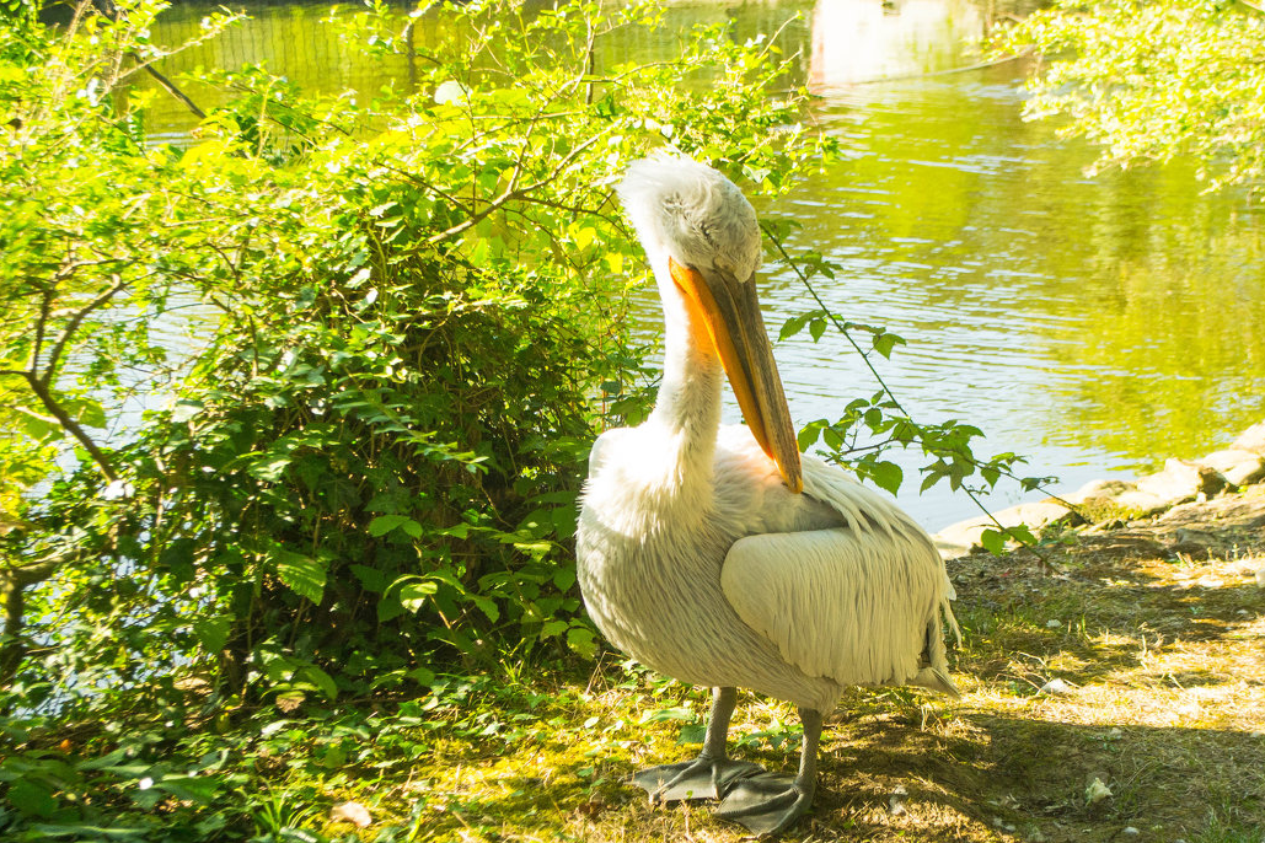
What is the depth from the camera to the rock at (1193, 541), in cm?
514.5
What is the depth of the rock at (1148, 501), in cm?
624.2
